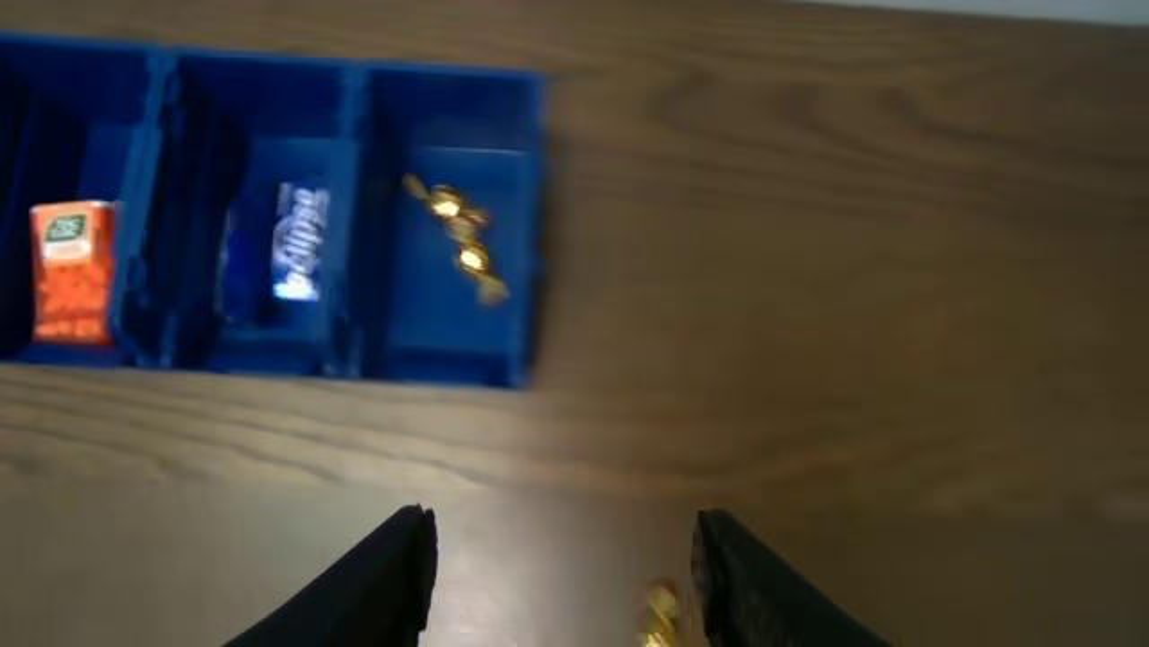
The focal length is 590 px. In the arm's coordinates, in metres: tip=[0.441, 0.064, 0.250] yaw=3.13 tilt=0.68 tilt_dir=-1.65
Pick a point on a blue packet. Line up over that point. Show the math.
Blue packet: pixel (300, 209)
Where the gripper would land: (550, 455)
Gap right in the image ≈ -0.152 m
Gap up in the image ≈ 0.139 m
Image right, in the arm's axes = (cos(yaw), sin(yaw)) = (cos(3.13), sin(3.13)) = (-1.000, 0.012)
Image up, in the arm's axes = (-sin(yaw), cos(yaw)) = (-0.012, -1.000)
Move = gap right * image right + gap up * image up = -0.152 * (-1.000, 0.012) + 0.139 * (-0.012, -1.000) = (0.150, -0.141) m
New position = tip + move = (0.441, 0.064) + (0.150, -0.141) = (0.591, -0.077) m
Distance to move = sqrt(0.150^2 + (-0.141)^2) = 0.206 m
Lined up before the move (within 0.02 m)? 0.206 >= 0.02, so no
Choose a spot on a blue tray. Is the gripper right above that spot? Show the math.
Blue tray: pixel (169, 132)
Where the gripper would land: (550, 455)
Gap right in the image ≈ -0.202 m
Gap up in the image ≈ 0.161 m
Image right, in the arm's axes = (cos(yaw), sin(yaw)) = (cos(3.13), sin(3.13)) = (-1.000, 0.012)
Image up, in the arm's axes = (-sin(yaw), cos(yaw)) = (-0.012, -1.000)
Move = gap right * image right + gap up * image up = -0.202 * (-1.000, 0.012) + 0.161 * (-0.012, -1.000) = (0.200, -0.163) m
New position = tip + move = (0.441, 0.064) + (0.200, -0.163) = (0.641, -0.099) m
Distance to move = sqrt(0.200^2 + (-0.163)^2) = 0.258 m
Lined up (within 0.02 m)? 0.258 >= 0.02, so no
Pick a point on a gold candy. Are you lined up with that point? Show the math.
Gold candy: pixel (464, 218)
Where the gripper would land: (550, 455)
Gap right in the image ≈ -0.060 m
Gap up in the image ≈ 0.146 m
Image right, in the arm's axes = (cos(yaw), sin(yaw)) = (cos(3.13), sin(3.13)) = (-1.000, 0.012)
Image up, in the arm's axes = (-sin(yaw), cos(yaw)) = (-0.012, -1.000)
Move = gap right * image right + gap up * image up = -0.060 * (-1.000, 0.012) + 0.146 * (-0.012, -1.000) = (0.058, -0.147) m
New position = tip + move = (0.441, 0.064) + (0.058, -0.147) = (0.499, -0.083) m
Distance to move = sqrt(0.058^2 + (-0.147)^2) = 0.158 m
Lined up (within 0.02 m)? 0.158 >= 0.02, so no
